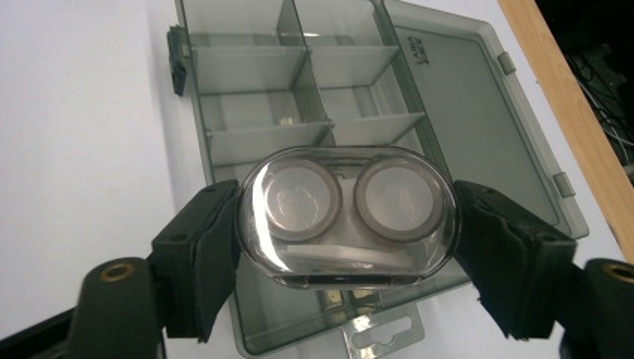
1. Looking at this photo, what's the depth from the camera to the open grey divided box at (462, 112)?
10.1 inches
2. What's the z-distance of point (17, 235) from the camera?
5.9 inches
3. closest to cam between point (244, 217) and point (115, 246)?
point (244, 217)
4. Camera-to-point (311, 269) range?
3.3 inches
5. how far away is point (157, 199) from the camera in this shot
6.9 inches
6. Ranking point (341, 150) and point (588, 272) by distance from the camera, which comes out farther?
point (341, 150)
